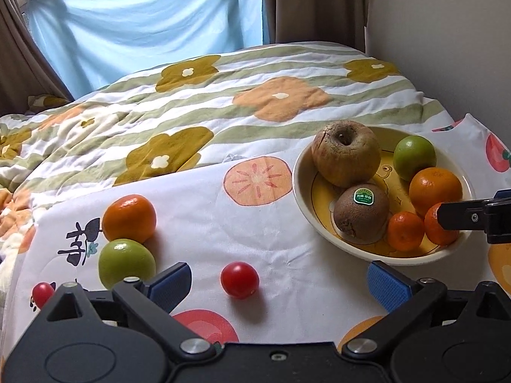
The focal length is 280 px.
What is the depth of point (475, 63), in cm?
69.6
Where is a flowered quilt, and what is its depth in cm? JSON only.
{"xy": [248, 103], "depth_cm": 82.8}
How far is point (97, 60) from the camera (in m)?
1.204
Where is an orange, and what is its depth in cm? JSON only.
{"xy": [130, 218], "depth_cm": 25.8}
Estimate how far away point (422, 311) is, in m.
0.075
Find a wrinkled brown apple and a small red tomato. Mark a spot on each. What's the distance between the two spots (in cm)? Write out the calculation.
Wrinkled brown apple: pixel (345, 150), depth ~ 26.9 cm
Small red tomato: pixel (240, 281), depth ~ 22.8 cm
Offset in the image plane ~ 15.1 cm
Depth offset = 26.9 - 22.8 = 4.1 cm
Total distance = sqrt(offset in the image plane**2 + depth offset**2) = sqrt(15.1**2 + 4.1**2) = 15.6 cm
